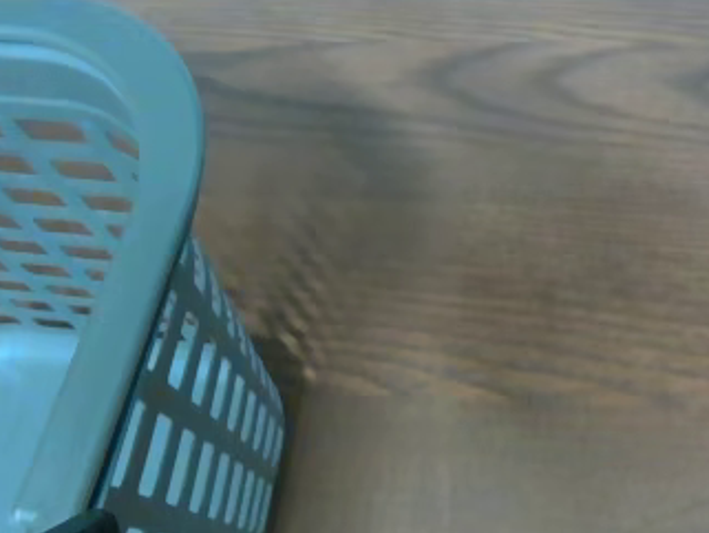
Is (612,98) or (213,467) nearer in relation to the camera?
(213,467)

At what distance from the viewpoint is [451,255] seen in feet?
1.61

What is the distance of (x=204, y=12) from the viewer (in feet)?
2.09

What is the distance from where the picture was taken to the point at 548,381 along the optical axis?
43.9cm

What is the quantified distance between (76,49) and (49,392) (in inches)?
12.24

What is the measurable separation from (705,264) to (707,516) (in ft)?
0.54

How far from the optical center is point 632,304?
45.0 centimetres

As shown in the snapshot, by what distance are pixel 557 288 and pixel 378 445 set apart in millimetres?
155

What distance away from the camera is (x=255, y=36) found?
0.61 metres

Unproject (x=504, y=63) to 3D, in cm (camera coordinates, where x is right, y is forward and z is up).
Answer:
(11.8, 55.6, 15.8)

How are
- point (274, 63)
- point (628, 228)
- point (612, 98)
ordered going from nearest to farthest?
point (628, 228), point (612, 98), point (274, 63)

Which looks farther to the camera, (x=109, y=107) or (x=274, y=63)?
(x=274, y=63)

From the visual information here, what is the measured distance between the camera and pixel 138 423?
0.23 m

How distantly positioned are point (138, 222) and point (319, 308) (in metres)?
0.30

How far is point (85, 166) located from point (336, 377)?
21.4 centimetres

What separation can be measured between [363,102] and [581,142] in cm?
17.0

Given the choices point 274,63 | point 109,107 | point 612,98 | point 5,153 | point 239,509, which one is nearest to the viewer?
point 109,107

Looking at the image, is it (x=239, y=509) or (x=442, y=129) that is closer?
(x=239, y=509)

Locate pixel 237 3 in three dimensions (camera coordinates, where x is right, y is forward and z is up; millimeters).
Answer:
(-95, 634, 220)

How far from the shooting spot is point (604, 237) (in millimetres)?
475

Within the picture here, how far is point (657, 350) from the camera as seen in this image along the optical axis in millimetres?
433

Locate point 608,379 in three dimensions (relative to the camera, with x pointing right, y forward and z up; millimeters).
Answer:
(160, 432, -71)

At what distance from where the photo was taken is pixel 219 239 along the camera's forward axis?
21.04 inches
